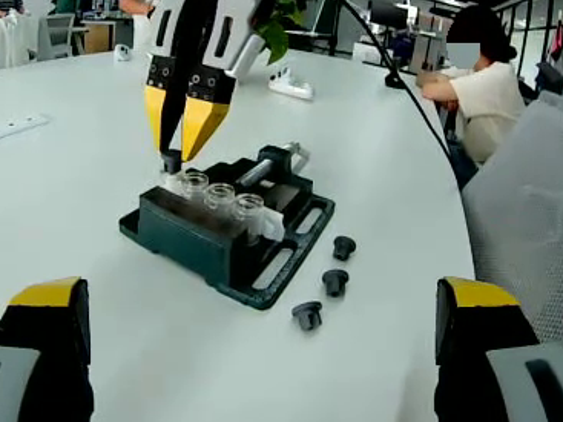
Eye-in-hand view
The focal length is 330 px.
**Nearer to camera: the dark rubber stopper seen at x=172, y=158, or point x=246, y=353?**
Point x=246, y=353.

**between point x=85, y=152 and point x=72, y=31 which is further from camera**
Point x=72, y=31.

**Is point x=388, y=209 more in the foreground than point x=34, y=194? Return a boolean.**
False

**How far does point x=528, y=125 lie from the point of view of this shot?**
About 30.3 centimeters.

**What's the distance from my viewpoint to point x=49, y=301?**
About 8.0 centimeters.

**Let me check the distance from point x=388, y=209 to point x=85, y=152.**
About 35.5 centimeters.

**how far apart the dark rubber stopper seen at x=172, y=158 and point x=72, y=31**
About 318.4 centimeters.

